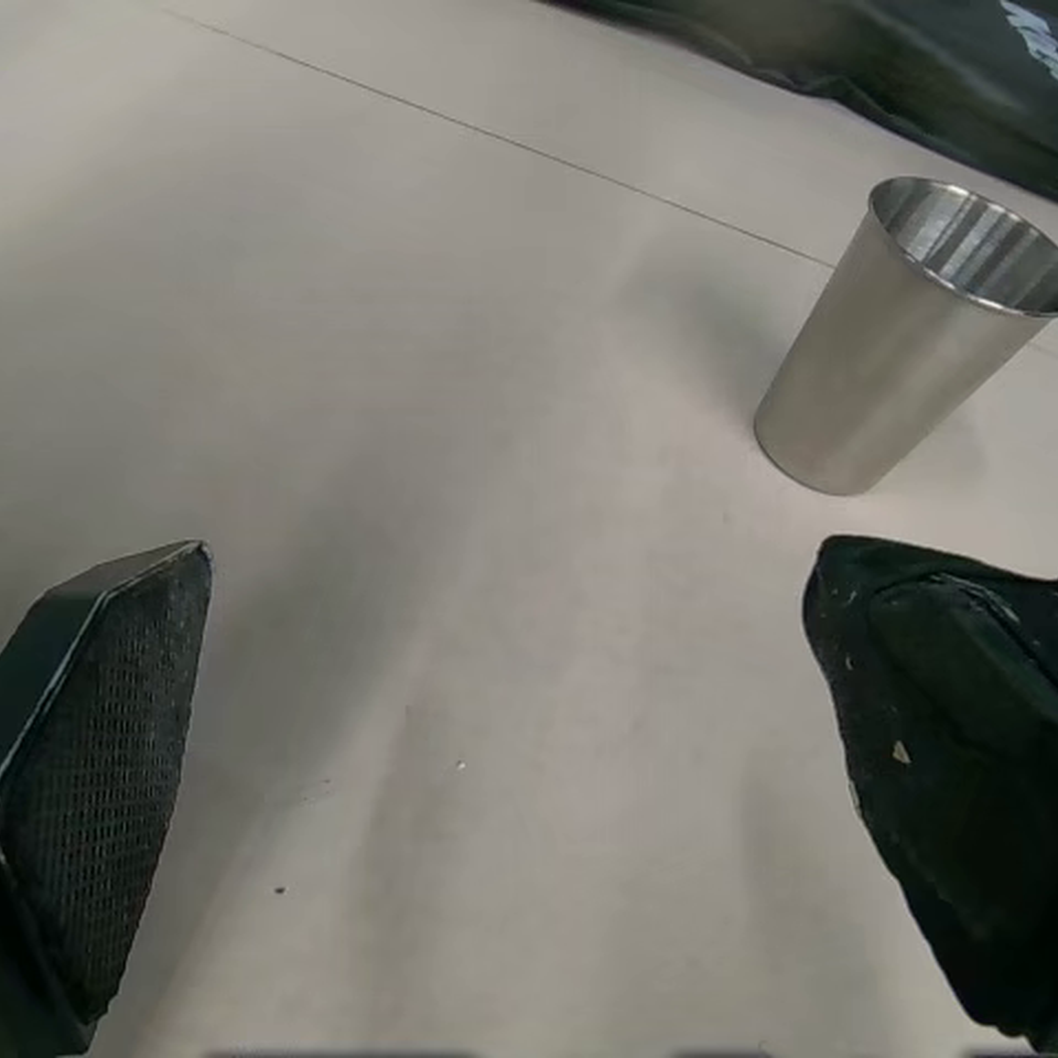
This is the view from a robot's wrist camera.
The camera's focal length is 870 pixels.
Could you tell me whether the cup would fit into a gap 0.1 metres wide? Yes or no?
yes
What's the depth of the cup in this frame? Round it.
0.24 metres
